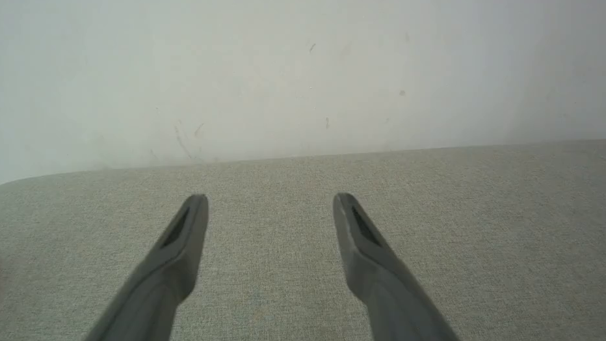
Along the camera's viewing axis, the point at (248, 194) is 36.3cm out.
The distance between the camera and the point at (470, 0) comes out to 47.0cm.
The point at (391, 1) lies at roughly 46.1cm from the camera.
Looking through the camera, the point at (590, 36) is about 51.9cm away.
The camera sees the point at (367, 174) at a depth of 39.9cm.
